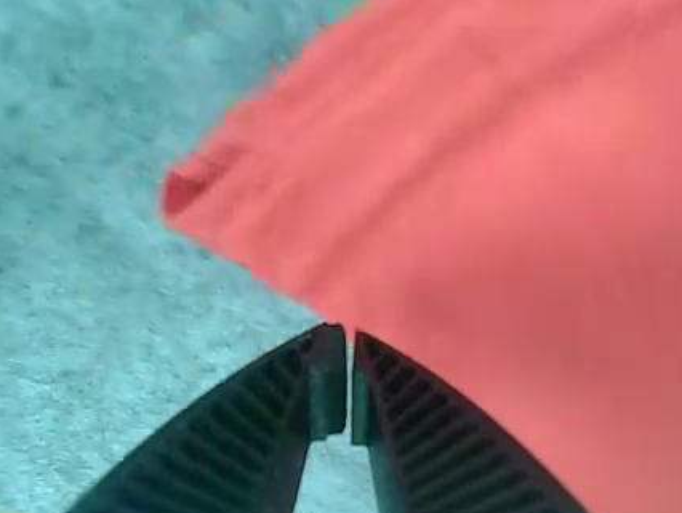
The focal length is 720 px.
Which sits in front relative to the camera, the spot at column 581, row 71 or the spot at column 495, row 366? the spot at column 581, row 71
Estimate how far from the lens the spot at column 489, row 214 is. 149 mm
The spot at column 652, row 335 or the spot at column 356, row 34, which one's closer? the spot at column 356, row 34
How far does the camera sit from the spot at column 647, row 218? 145 mm
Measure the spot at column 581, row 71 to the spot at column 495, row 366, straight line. 74 mm
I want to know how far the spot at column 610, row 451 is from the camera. 184 mm
